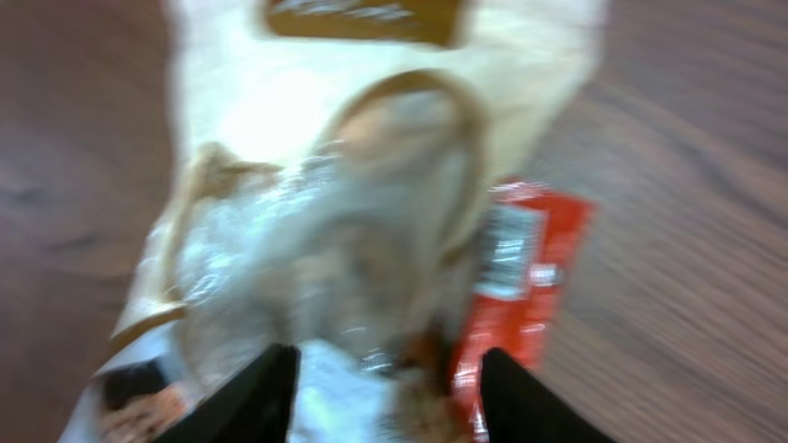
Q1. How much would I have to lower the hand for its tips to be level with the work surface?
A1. 2.5 inches

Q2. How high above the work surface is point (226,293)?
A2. 1.1 inches

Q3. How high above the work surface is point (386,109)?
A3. 1.0 inches

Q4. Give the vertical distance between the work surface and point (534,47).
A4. 0.6 inches

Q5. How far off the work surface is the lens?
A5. 6.2 inches

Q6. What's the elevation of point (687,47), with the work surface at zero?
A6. 0.0 inches

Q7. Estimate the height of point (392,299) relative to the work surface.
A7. 0.8 inches

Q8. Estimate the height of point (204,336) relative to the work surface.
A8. 1.2 inches

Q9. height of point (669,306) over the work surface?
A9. 0.0 inches

